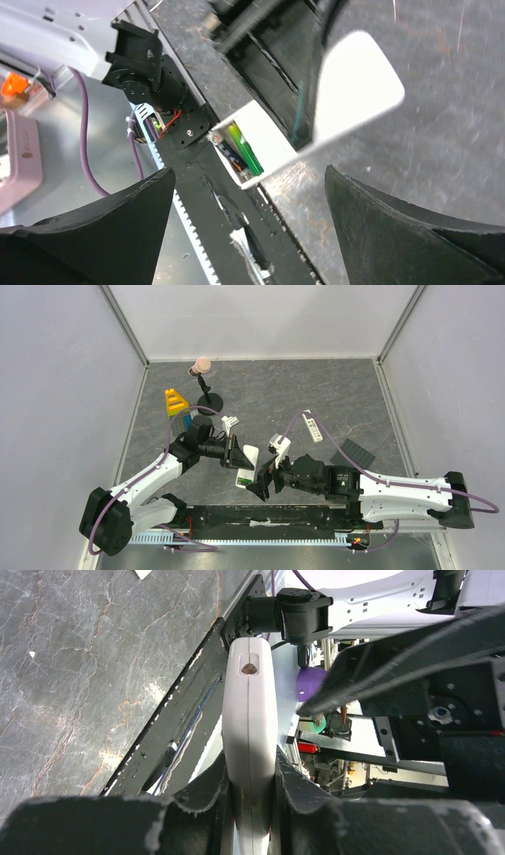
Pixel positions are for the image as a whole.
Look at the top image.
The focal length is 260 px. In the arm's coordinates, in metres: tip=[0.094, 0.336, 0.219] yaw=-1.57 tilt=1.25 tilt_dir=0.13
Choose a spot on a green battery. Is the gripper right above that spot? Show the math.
Green battery: pixel (244, 149)
Spot straight below the gripper: (307, 206)
Gap right in the picture ≈ -0.017 m
Gap up in the picture ≈ 0.027 m
Picture right, in the arm's axes = (cos(yaw), sin(yaw)) = (cos(-1.57), sin(-1.57)) = (0.001, -1.000)
Picture up, in the arm's axes = (-sin(yaw), cos(yaw)) = (1.000, 0.001)
Move = gap right × picture right + gap up × picture up = -0.017 × (0.001, -1.000) + 0.027 × (1.000, 0.001) = (0.027, 0.017) m
Target = tip + move = (0.094, 0.336) + (0.027, 0.017) = (0.121, 0.353) m
Length of the move = √(0.027² + 0.017²) = 0.032 m
Lined up (within 0.02 m)? 0.032 ≥ 0.02, so no
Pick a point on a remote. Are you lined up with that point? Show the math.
Remote: pixel (351, 89)
Spot straight below the gripper: (307, 206)
Gap right in the picture ≈ 0.062 m
Gap up in the picture ≈ 0.052 m
Picture right, in the arm's axes = (cos(yaw), sin(yaw)) = (cos(-1.57), sin(-1.57)) = (0.001, -1.000)
Picture up, in the arm's axes = (-sin(yaw), cos(yaw)) = (1.000, 0.001)
Move = gap right × picture right + gap up × picture up = 0.062 × (0.001, -1.000) + 0.052 × (1.000, 0.001) = (0.052, -0.062) m
Target = tip + move = (0.094, 0.336) + (0.052, -0.062) = (0.146, 0.274) m
Length of the move = √(0.052² + (-0.062)²) = 0.081 m
Lined up (within 0.02 m)? 0.081 ≥ 0.02, so no
